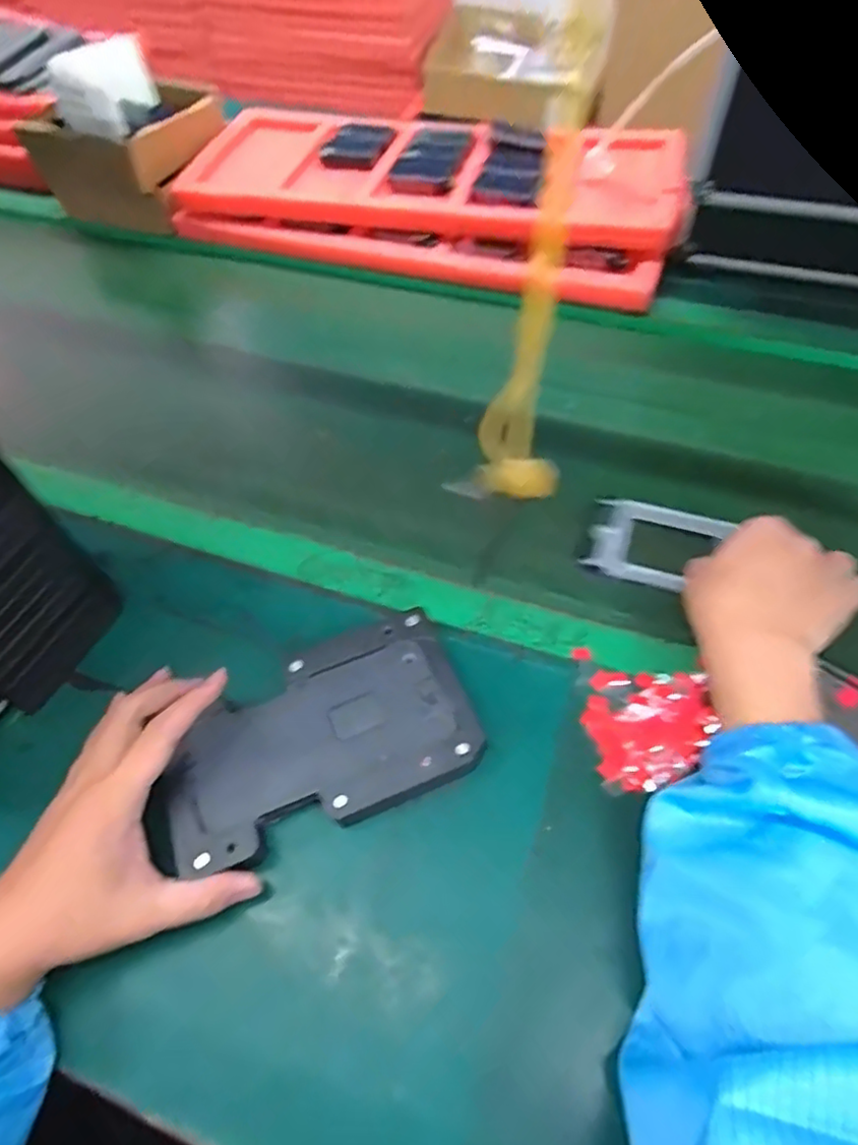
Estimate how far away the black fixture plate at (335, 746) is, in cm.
40.3
